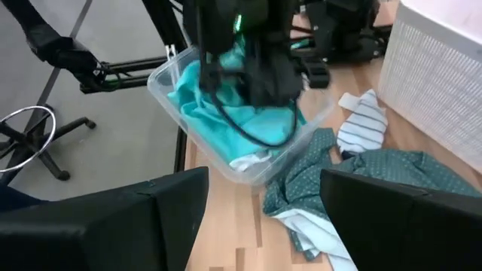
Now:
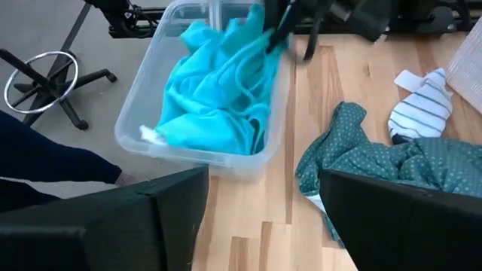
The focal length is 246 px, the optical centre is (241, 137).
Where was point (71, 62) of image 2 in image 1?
[48, 115]
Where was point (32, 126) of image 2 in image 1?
[9, 185]
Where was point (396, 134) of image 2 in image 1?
[344, 150]
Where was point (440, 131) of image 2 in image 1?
[380, 143]
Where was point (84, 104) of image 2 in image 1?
[64, 154]
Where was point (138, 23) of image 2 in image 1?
[106, 78]
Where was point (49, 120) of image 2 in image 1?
[27, 175]
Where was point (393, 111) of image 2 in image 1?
[340, 131]
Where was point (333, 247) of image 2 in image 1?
[301, 263]
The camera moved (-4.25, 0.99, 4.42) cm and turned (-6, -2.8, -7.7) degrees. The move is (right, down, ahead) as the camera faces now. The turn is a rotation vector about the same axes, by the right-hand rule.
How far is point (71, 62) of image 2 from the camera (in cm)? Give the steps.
In image 1: (48, 115)
Lens distortion: small
Corrected for the turn = (48, 115) rotated by (6, 2.8, 7.7) degrees = (69, 65)
Shift in y = 65 - 62 = 3 px, too small to triangulate
Depth ~ 160.8 cm
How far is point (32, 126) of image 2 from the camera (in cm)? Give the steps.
In image 1: (9, 185)
Lens distortion: small
Corrected for the turn = (9, 185) rotated by (6, 2.8, 7.7) degrees = (30, 128)
Shift in x = 30 - 32 = -2 px, too small to triangulate
Depth ~ 159.4 cm
